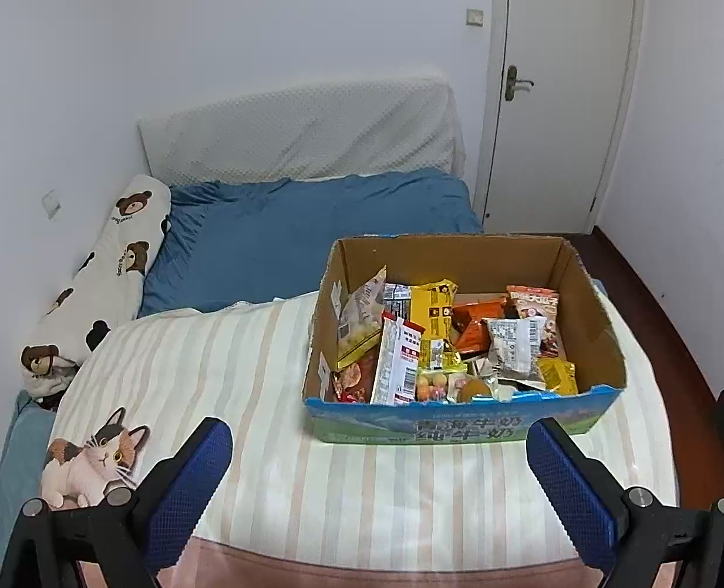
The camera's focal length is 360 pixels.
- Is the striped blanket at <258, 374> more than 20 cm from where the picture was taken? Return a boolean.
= true
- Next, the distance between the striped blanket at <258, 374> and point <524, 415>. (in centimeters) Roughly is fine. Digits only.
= 36
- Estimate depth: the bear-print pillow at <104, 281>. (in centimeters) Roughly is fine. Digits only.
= 113
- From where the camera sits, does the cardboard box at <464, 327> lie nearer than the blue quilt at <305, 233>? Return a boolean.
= true
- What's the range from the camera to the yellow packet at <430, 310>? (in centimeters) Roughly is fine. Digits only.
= 50
